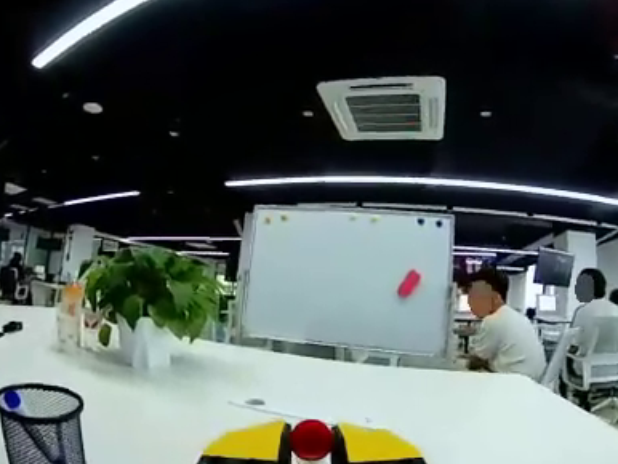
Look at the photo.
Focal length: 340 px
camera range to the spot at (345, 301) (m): 1.4
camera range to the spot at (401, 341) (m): 1.3
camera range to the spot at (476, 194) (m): 4.3
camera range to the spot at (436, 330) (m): 1.3
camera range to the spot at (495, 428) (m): 0.5
